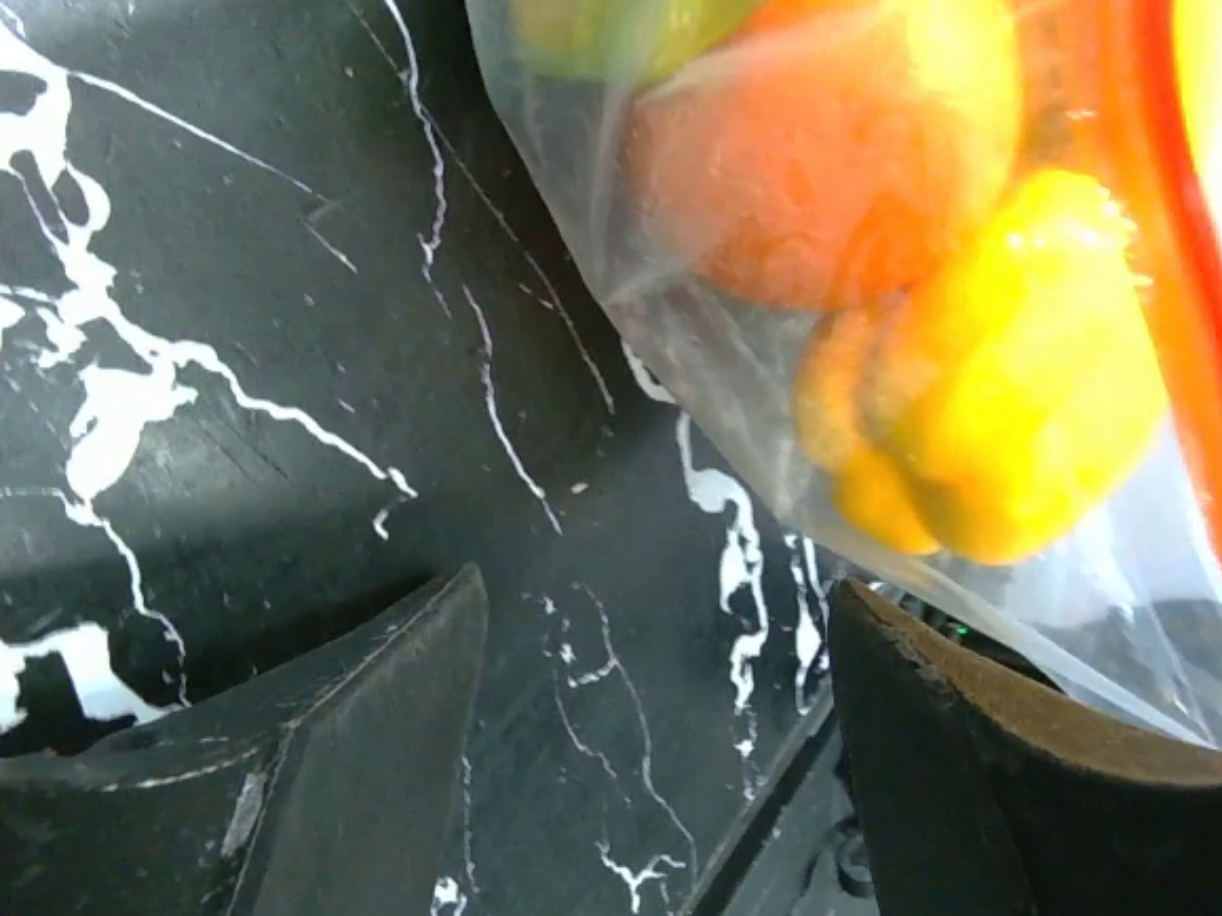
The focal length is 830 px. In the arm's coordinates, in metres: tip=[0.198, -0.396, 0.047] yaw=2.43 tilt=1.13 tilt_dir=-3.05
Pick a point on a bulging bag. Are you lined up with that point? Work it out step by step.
Bulging bag: at (950, 245)
Where the gripper would land, going straight down: (524, 572)
Gap right in the image ≈ -0.004 m
Gap up in the image ≈ 0.057 m
Image right, in the arm's axes = (cos(yaw), sin(yaw)) = (cos(2.43), sin(2.43)) = (-0.757, 0.653)
Image up, in the arm's axes = (-sin(yaw), cos(yaw)) = (-0.653, -0.757)
Move = gap right * image right + gap up * image up = -0.004 * (-0.757, 0.653) + 0.057 * (-0.653, -0.757) = (-0.034, -0.046) m
Goal = tip + move = (0.198, -0.396) + (-0.034, -0.046) = (0.164, -0.442) m
Distance to move = sqrt((-0.034)^2 + (-0.046)^2) = 0.057 m
Lined up (within 0.02 m)? 0.057 >= 0.02, so no
